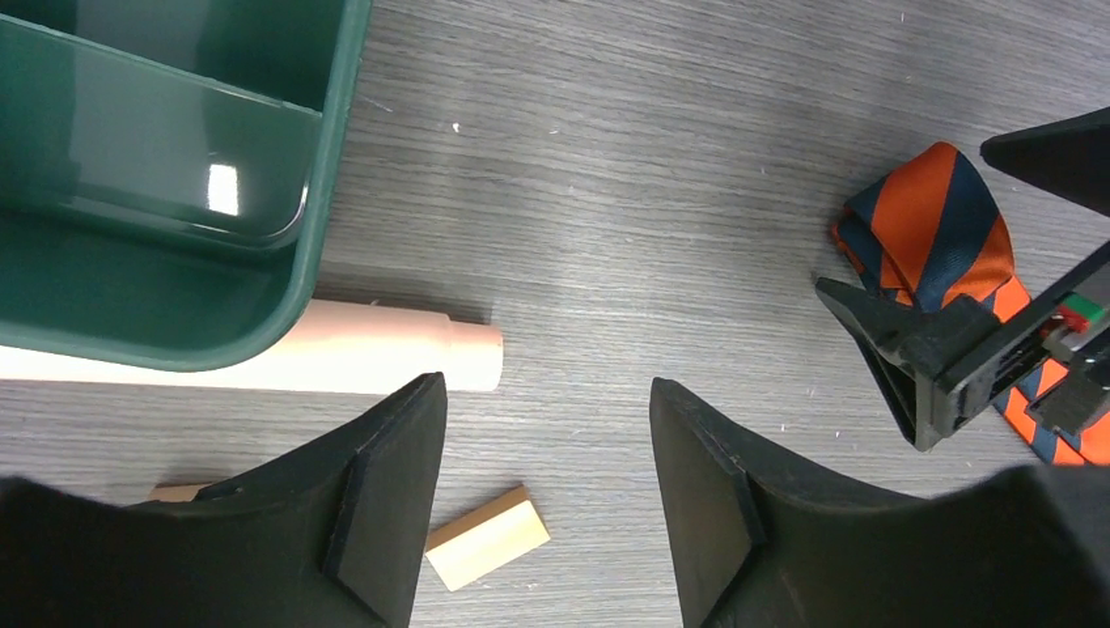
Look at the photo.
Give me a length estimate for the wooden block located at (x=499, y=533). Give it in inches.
Roughly 1.9in

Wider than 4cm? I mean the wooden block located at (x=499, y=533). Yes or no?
No

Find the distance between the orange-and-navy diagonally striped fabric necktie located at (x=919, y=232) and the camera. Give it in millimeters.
Roughly 220mm

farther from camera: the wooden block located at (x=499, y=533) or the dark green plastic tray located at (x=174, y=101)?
The wooden block

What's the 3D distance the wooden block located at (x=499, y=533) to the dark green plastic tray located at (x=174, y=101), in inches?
Roughly 8.0in

